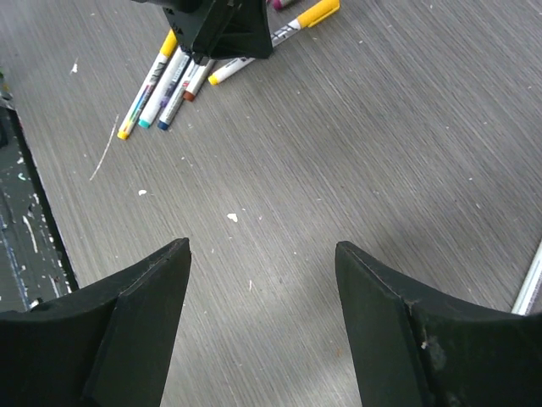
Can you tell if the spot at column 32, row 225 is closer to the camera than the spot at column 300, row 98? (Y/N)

N

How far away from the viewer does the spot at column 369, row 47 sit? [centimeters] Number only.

29.5

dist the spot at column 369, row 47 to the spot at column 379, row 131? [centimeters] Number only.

7.9

